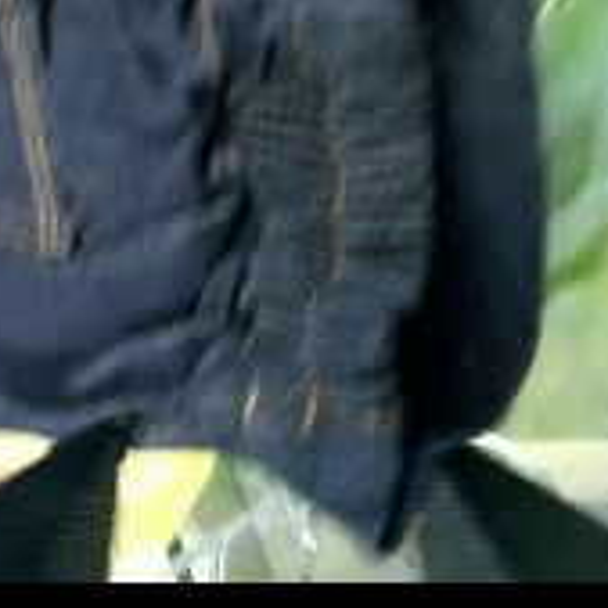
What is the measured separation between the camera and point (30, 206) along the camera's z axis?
0.25 meters

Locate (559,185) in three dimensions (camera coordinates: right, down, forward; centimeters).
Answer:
(5.9, -2.7, 19.8)

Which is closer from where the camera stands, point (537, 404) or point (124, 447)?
point (124, 447)

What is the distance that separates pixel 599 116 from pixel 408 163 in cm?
4.9

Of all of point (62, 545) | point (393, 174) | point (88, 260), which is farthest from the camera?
point (88, 260)

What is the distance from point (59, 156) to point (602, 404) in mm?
158

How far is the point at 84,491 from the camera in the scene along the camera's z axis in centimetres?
13.0

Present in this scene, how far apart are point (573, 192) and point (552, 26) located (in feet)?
0.12

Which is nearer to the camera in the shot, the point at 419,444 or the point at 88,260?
the point at 419,444

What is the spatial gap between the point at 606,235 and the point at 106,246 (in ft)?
0.42

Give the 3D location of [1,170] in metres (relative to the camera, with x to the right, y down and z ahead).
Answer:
(-0.094, -0.042, 0.252)

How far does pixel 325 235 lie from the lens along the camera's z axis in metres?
0.18

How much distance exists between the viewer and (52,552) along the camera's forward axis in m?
0.12

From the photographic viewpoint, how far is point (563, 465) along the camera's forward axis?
0.729 ft

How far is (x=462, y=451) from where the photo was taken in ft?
0.46

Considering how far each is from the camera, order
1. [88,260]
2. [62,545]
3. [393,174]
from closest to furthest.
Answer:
[62,545] → [393,174] → [88,260]

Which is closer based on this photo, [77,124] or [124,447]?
[124,447]

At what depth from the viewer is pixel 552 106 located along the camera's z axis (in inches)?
7.61

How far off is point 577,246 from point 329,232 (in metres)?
0.06

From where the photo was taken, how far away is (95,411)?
248 millimetres

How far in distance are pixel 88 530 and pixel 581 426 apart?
0.437 feet

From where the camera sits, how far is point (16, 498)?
12.0 centimetres

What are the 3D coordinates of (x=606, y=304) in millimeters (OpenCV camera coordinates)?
(71, 0, 201)
